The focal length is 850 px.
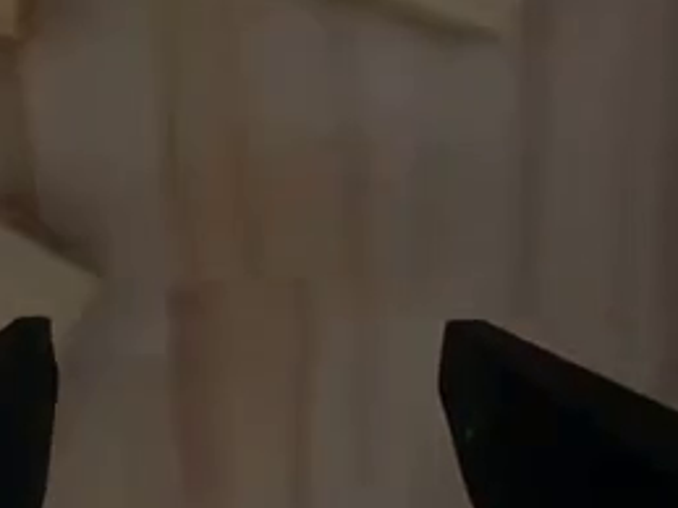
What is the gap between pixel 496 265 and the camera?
164mm

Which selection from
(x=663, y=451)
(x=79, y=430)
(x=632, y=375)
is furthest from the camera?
(x=632, y=375)

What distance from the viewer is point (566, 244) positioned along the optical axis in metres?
0.17

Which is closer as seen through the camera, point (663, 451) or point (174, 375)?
point (663, 451)

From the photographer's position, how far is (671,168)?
0.17 meters

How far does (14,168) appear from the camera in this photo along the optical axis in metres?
0.14

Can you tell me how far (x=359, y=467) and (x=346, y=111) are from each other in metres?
0.07

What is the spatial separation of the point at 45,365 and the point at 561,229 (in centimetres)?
10.6

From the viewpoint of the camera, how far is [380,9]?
0.485ft

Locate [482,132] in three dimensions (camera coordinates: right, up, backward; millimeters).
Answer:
(25, 22, -157)

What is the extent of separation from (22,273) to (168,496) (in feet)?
0.18

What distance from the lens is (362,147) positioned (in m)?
0.15

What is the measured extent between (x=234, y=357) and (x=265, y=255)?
0.066ft

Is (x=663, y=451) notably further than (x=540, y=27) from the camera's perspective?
No

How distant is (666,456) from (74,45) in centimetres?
10.8

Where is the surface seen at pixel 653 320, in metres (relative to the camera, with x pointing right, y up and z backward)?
(0.058, -0.012, -0.174)

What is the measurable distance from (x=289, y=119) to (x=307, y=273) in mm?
28

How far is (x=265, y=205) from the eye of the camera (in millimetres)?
152

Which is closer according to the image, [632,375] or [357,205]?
[357,205]

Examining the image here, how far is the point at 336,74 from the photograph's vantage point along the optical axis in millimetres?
149

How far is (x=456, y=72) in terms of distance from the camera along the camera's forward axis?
6.05 inches

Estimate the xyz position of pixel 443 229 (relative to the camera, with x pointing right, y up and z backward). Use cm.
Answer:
(1.8, 0.5, -16.0)

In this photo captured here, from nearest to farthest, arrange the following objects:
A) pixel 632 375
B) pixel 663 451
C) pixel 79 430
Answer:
pixel 663 451 < pixel 79 430 < pixel 632 375
